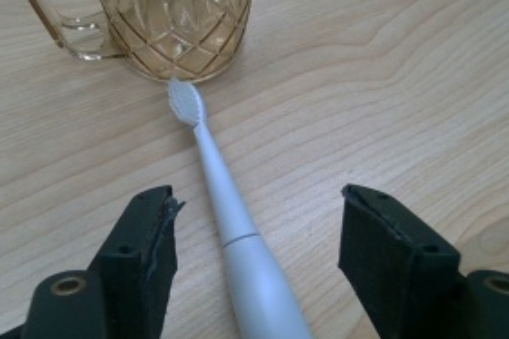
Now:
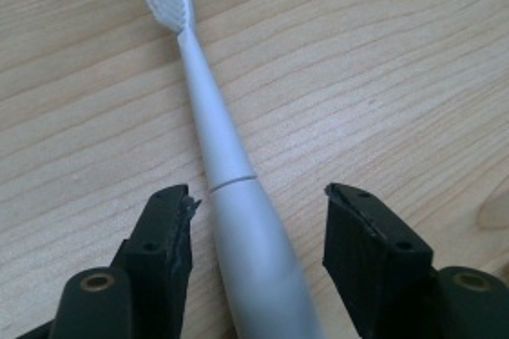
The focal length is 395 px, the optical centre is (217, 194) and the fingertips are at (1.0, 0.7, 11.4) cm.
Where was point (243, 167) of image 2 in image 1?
[249, 226]
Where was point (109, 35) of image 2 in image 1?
[140, 129]
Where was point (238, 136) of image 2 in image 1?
[243, 203]
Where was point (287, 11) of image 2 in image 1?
[278, 105]
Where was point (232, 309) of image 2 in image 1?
[244, 337]
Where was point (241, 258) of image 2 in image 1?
[250, 298]
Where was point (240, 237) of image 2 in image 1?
[248, 282]
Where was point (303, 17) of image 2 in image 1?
[291, 108]
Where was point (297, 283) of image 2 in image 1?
[299, 316]
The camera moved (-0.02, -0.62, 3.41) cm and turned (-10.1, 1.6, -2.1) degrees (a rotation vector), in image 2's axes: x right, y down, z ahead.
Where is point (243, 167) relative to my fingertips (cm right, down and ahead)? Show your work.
In image 1: (249, 226)
Lens distortion: small
With the camera's turn undone = (249, 226) rotated by (10.1, -1.6, 2.1) degrees = (238, 157)
Parallax in y = 157 - 167 = -10 px
Pixels from centre = 157 - 194 = -37 px
Depth = (focal length × move down - pixels from centre × move ahead) / parallax = (395 × (-0.62) - (-37) × 3.41) / (-10) = (-244.9 - (-126.17)) / (-10) = -118.73 / (-10) = 11.9 cm
Right of the camera = (x - centre x) × depth / focal length = (243 - 217) × 11.9 / 395 = 0.8 cm
Down from the camera = (y - centre y) × depth / focal length = (167 - 194) × 11.9 / 395 = -0.8 cm
From the fingertips = (right, down, depth) - fingertips = (0.8, -0.8, 11.9) - (1.0, 0.7, 11.4) = (-0.2, -1.5, 0.5) cm
Between the fingers? maybe
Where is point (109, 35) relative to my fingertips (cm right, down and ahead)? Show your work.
In image 1: (140, 129)
Lens distortion: small
With the camera's turn undone = (140, 129) rotated by (10.1, -1.6, 2.1) degrees = (128, 51)
Parallax in x = 128 - 109 = 19 px
Pixels from centre = 128 - 217 = -89 px
Depth = (focal length × move right - pixels from centre × move ahead) / parallax = (395 × (-0.02) - (-89) × 3.41) / 19 = (-7.9 - (-303.49)) / 19 = 295.59 / 19 = 15.6 cm
Right of the camera = (x - centre x) × depth / focal length = (109 - 217) × 15.6 / 395 = -4.3 cm
Down from the camera = (y - centre y) × depth / focal length = (35 - 194) × 15.6 / 395 = -6.3 cm
From the fingertips = (right, down, depth) - fingertips = (-4.3, -6.3, 15.6) - (1.0, 0.7, 11.4) = (-5.3, -7.0, 4.2) cm
Between the fingers? no
